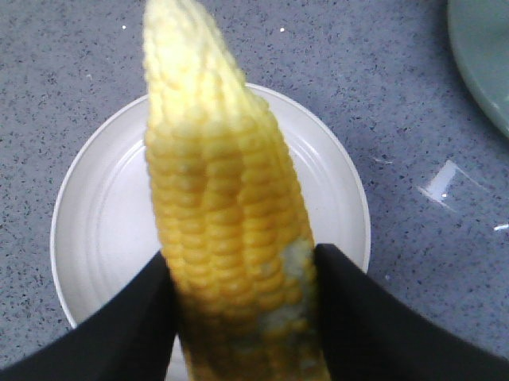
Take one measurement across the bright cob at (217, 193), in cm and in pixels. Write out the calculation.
Physical size ≈ 3.7 cm
Edges: (154, 205), (297, 179)
Size in the image = √((297 - 154)² + (205 - 179)²) = 145 px
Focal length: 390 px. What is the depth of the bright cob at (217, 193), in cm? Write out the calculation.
Distance from the camera = focal length × physical size / size in the image = 390 × 3.7 / 145 = 10.0 cm
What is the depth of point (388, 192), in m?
0.262
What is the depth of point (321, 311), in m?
0.081
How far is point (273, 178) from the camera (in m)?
0.096
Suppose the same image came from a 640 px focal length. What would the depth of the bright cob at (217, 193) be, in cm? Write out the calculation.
Distance from the camera = focal length × physical size / size in the image = 640 × 3.7 / 145 = 16.3 cm
